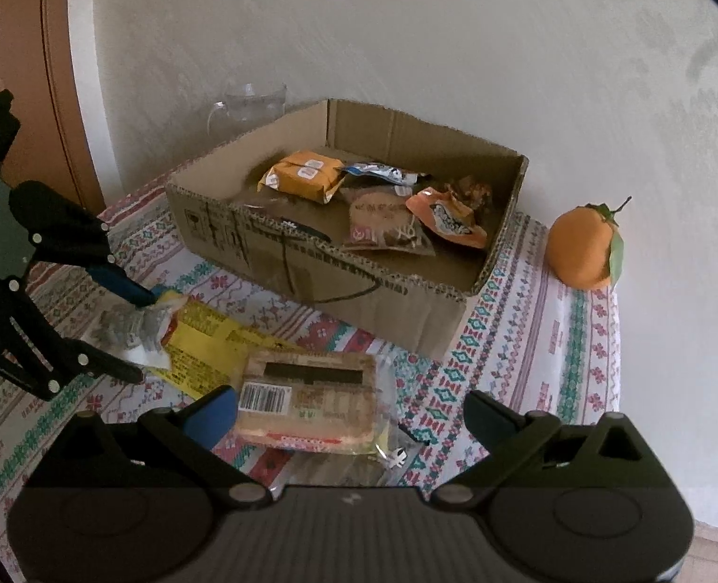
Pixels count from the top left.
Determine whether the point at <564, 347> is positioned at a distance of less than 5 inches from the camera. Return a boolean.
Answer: False
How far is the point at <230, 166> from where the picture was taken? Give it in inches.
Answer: That's 12.2 inches.
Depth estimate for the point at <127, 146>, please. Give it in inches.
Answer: It's 28.0 inches away.
